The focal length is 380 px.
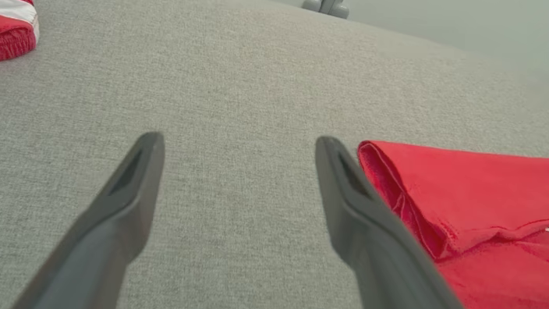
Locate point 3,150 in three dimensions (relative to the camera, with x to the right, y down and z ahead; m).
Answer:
(-0.157, -0.002, 0.202)

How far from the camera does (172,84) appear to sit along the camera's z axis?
0.281 meters

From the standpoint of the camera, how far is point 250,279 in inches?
8.34

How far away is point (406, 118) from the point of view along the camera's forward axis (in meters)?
0.352

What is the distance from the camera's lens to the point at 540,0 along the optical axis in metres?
0.906

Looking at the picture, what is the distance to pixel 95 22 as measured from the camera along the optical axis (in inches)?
11.91

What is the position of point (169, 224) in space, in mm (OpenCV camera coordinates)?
(-59, 39, 212)

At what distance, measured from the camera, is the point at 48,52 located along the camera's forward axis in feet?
0.854

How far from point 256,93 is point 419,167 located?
0.432 feet

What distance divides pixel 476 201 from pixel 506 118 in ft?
0.613

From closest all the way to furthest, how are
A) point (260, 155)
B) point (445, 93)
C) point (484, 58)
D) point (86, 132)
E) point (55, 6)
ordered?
point (86, 132) → point (260, 155) → point (55, 6) → point (445, 93) → point (484, 58)

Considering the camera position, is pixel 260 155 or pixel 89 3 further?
pixel 89 3

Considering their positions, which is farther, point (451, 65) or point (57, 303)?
point (451, 65)

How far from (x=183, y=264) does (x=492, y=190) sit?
230 millimetres

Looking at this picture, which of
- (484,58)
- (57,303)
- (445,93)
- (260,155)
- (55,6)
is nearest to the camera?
(57,303)

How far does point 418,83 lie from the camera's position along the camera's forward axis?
1.334 feet

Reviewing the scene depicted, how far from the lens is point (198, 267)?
0.671 feet

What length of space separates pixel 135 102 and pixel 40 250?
0.382 feet

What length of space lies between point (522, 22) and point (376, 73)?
30.37 inches

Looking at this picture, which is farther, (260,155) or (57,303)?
(260,155)

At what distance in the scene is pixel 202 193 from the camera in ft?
0.755

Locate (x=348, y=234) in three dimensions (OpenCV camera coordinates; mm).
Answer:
(16, 17, 86)

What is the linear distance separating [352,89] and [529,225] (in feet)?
0.548
